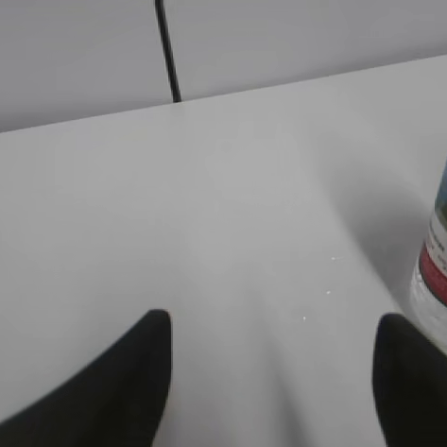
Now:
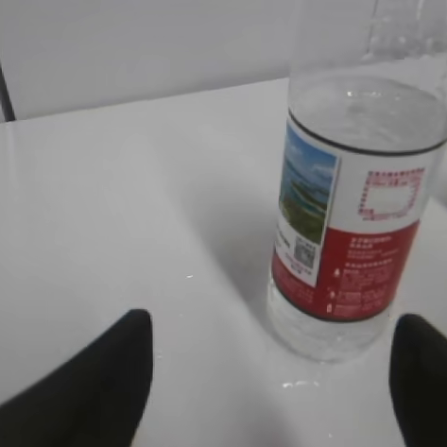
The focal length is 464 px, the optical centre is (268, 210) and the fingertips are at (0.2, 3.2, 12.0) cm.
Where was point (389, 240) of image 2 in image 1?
out of view
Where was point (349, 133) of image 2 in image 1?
out of view
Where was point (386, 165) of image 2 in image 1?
out of view
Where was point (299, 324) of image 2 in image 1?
[443, 318]
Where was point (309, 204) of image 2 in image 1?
out of view
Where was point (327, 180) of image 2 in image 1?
out of view
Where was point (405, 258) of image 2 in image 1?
out of view
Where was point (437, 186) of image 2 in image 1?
out of view
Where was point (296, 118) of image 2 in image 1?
out of view
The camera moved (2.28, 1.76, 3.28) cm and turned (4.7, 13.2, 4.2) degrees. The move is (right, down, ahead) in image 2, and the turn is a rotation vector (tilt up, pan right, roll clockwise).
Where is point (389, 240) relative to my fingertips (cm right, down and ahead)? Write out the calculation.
Same point in image 1: out of view, so can't triangulate
Estimated depth ≈ 17.5 cm
Right of the camera = (x − centre x) × depth ÷ focal length = (389 − 268) × 17.5 ÷ 464 = 4.6 cm
Down from the camera = (y − centre y) × depth ÷ focal length = (240 − 210) × 17.5 ÷ 464 = 1.1 cm
Offset = (right, down, depth) − fingertips = (4.6, 1.1, 17.5) − (0.2, 3.2, 12.0) = (4.4, -2.1, 5.5) cm
Between the fingers? no
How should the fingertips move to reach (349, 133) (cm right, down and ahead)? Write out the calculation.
Same point in image 1: out of view, so can't triangulate
Estimated depth ≈ 15.4 cm
Right of the camera = (x − centre x) × depth ÷ focal length = (349 − 268) × 15.4 ÷ 464 = 2.7 cm
Down from the camera = (y − centre y) × depth ÷ focal length = (133 − 210) × 15.4 ÷ 464 = -2.6 cm
Offset = (right, down, depth) − fingertips = (2.7, -2.6, 15.4) − (0.2, 3.2, 12.0) = (2.5, -5.8, 3.4) cm
Between the fingers? no
